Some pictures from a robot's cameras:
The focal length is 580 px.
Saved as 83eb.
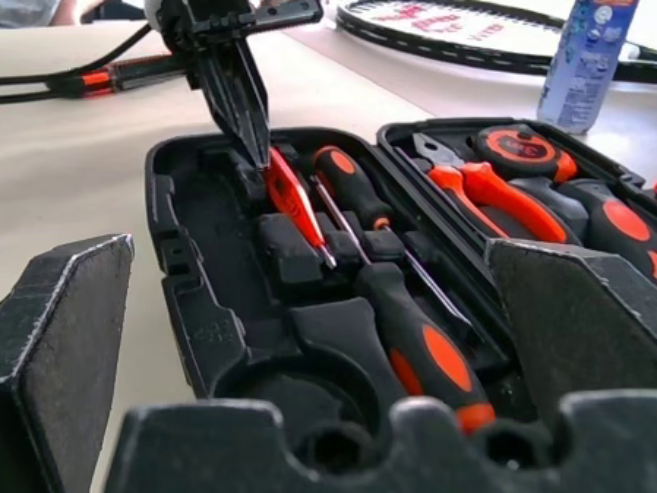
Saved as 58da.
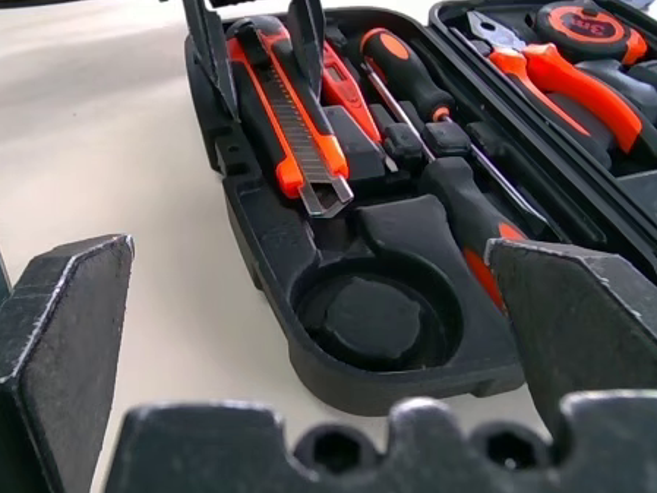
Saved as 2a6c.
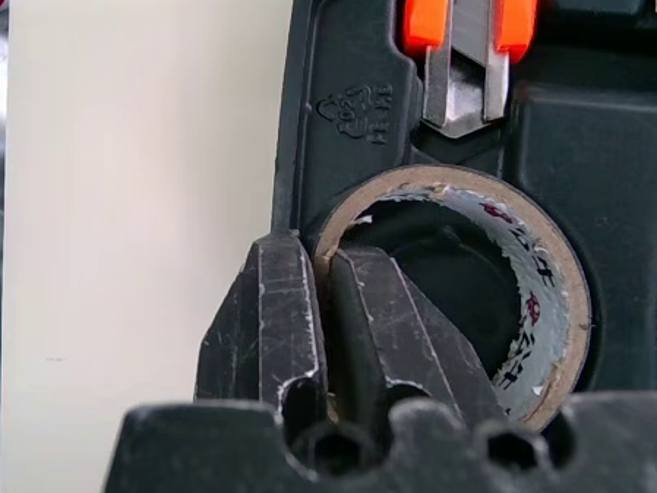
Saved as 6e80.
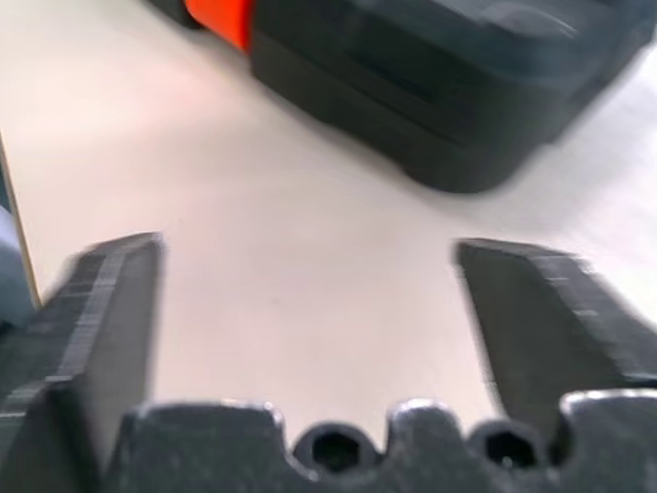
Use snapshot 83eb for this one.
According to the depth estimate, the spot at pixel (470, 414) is 209 millimeters from the camera.
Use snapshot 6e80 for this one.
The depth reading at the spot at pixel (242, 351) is 155 millimeters.
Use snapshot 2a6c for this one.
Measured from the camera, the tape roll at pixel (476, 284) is 124 millimeters away.
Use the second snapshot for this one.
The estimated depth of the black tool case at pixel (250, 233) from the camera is 213 millimeters.
